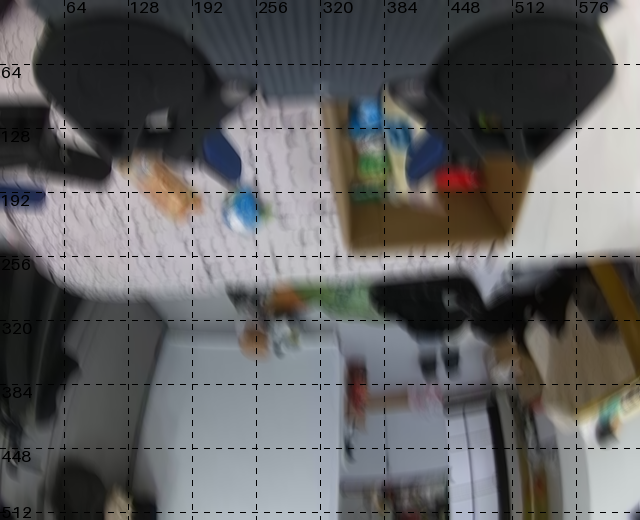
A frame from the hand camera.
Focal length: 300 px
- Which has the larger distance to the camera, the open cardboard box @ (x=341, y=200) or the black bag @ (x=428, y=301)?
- the black bag
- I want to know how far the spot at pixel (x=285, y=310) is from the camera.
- roughly 126.5cm
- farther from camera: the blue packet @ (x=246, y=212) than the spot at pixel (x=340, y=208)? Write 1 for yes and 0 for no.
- 1
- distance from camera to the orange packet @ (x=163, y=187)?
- roughly 28.6cm
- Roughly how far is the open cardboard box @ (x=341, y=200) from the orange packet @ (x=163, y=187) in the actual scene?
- roughly 20.3cm
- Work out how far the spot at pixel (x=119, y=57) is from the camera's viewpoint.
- roughly 3.9cm
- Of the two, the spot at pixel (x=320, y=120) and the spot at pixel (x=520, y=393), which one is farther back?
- the spot at pixel (x=520, y=393)
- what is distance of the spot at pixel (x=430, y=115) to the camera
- roughly 6.6cm
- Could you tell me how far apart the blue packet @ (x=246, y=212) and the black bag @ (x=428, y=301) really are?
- roughly 77.4cm
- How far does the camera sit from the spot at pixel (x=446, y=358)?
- roughly 159.2cm
